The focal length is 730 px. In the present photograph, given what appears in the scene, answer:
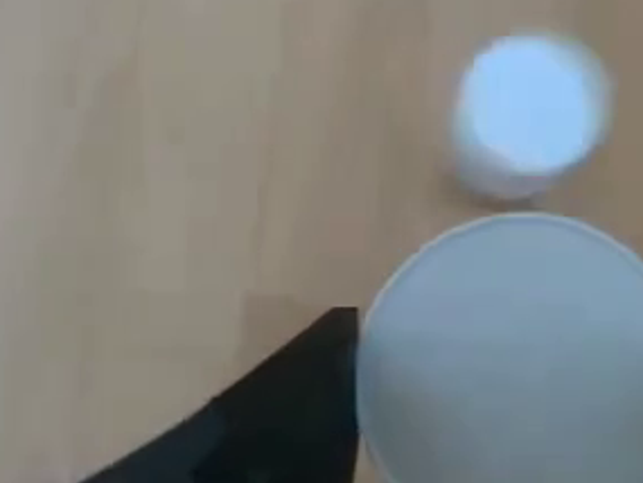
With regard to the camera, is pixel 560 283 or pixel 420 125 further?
pixel 420 125

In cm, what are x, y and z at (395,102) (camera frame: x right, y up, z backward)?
(2.3, 4.2, -22.3)

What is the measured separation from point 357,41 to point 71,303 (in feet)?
0.38

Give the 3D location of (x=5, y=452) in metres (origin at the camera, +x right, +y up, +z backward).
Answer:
(-0.091, -0.062, -0.231)

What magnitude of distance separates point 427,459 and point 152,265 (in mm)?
156

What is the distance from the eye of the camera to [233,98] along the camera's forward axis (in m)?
0.23

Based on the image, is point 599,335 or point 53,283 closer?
point 599,335

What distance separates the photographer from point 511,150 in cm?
15.1

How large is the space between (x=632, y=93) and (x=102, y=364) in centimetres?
17.9

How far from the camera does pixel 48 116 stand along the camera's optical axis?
0.24 m

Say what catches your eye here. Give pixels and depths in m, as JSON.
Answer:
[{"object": "round white cap", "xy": [524, 380], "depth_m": 0.086}]

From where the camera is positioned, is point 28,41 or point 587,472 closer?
point 587,472

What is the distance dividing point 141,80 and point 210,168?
35 millimetres

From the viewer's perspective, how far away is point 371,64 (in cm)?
22.5

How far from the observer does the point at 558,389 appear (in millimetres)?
85

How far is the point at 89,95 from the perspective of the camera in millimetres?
236

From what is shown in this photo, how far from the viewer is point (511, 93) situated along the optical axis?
15.2 centimetres

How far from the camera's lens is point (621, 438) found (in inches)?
3.27
